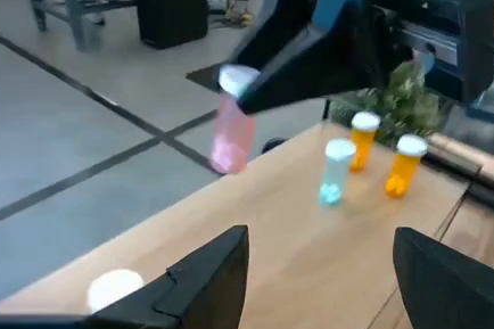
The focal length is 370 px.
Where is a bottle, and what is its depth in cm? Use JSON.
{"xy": [367, 121], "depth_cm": 38.3}
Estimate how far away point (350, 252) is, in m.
0.32
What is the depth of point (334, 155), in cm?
32.5
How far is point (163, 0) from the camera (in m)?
2.92
